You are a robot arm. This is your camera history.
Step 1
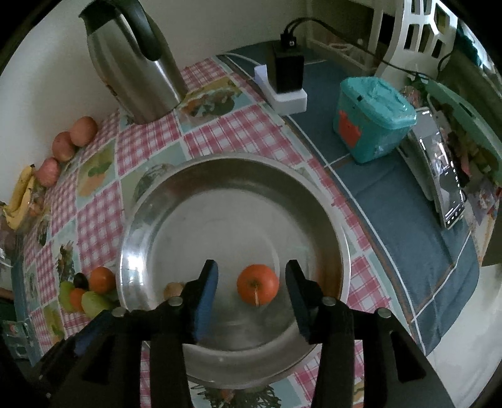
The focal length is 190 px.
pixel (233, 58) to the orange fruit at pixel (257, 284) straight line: 17.2 inches
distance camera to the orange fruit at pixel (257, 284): 5.9 inches
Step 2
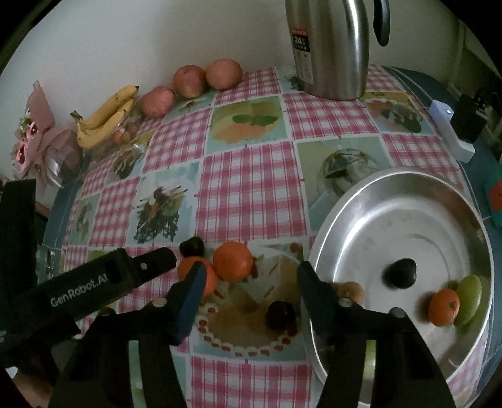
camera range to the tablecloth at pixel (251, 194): 8.3 inches
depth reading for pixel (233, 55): 12.0 inches
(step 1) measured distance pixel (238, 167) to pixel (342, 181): 4.7 inches
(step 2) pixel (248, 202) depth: 8.2 inches
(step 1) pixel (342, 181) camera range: 8.0 inches
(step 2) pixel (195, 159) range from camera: 10.2 inches
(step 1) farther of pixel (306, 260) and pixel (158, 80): pixel (158, 80)
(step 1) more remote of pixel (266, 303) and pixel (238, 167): pixel (238, 167)
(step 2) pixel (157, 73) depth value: 12.6 inches
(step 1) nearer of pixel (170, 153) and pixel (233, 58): pixel (170, 153)
